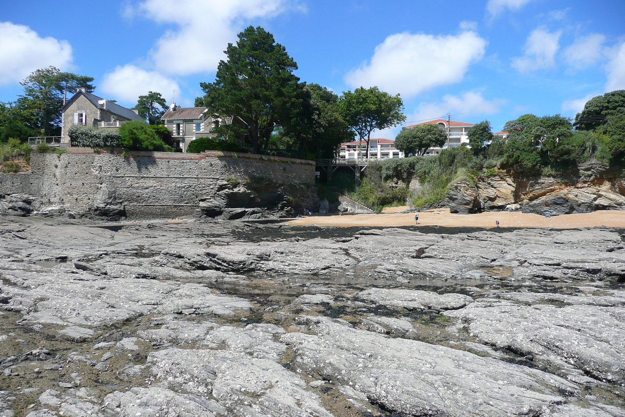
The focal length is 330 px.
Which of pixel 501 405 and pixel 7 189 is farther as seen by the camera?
pixel 7 189

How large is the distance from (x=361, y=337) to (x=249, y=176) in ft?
86.7

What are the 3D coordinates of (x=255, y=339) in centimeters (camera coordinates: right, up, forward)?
(-106, -244, 622)

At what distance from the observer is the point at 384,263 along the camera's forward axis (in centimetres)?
1259

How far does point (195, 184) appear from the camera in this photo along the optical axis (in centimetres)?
3027

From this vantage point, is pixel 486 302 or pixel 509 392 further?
pixel 486 302

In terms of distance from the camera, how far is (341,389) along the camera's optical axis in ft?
15.8

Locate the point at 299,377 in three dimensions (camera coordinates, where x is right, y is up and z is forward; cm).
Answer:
(-20, -256, 505)

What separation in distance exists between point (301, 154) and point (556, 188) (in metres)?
23.9

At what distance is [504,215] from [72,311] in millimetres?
28501

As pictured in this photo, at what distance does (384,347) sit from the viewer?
5820mm

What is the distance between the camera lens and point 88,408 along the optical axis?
4.17m

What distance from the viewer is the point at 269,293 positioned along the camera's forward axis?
32.0 feet

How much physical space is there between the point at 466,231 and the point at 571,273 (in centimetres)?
993

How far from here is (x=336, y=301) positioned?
8.72 m

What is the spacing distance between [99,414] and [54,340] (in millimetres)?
3043

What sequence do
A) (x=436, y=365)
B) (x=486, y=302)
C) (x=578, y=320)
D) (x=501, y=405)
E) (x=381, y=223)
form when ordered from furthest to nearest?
(x=381, y=223) → (x=486, y=302) → (x=578, y=320) → (x=436, y=365) → (x=501, y=405)

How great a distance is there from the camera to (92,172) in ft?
97.3

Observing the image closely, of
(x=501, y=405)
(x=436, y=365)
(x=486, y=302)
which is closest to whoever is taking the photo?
(x=501, y=405)

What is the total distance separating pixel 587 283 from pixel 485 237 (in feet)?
19.0

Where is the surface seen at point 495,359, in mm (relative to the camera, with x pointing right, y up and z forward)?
(2994, -2479, 5473)

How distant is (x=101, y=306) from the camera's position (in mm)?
7730
